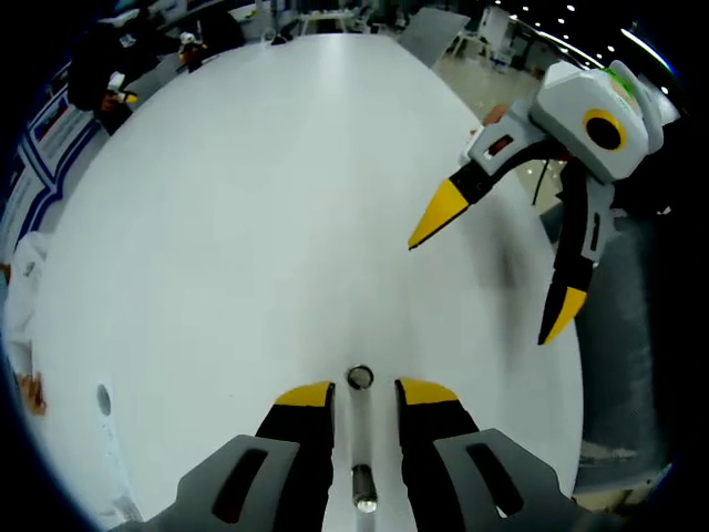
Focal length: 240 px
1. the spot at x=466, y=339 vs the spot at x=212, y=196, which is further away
the spot at x=212, y=196
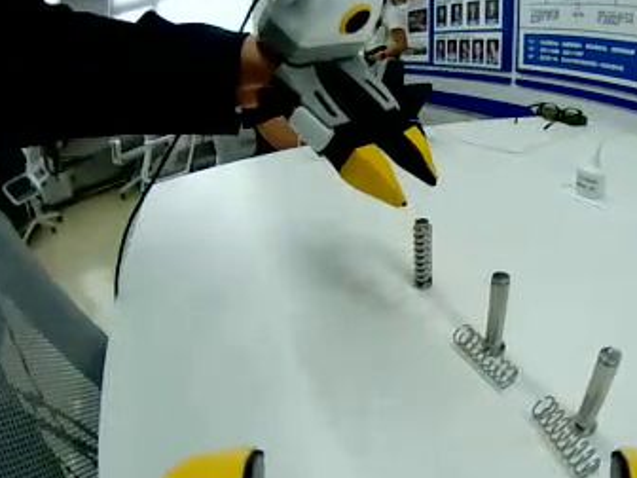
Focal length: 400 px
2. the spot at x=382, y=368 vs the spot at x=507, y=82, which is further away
the spot at x=507, y=82
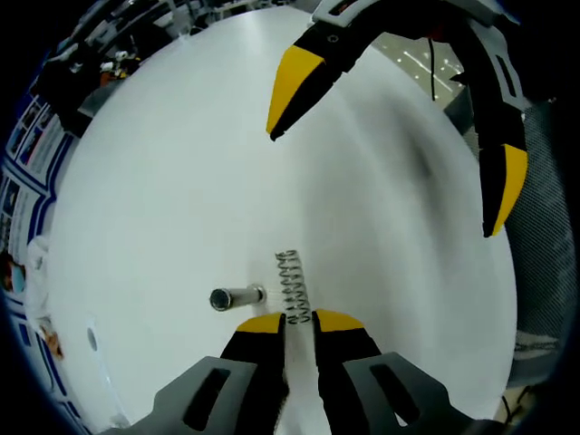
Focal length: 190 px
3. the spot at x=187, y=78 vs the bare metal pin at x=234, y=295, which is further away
the spot at x=187, y=78
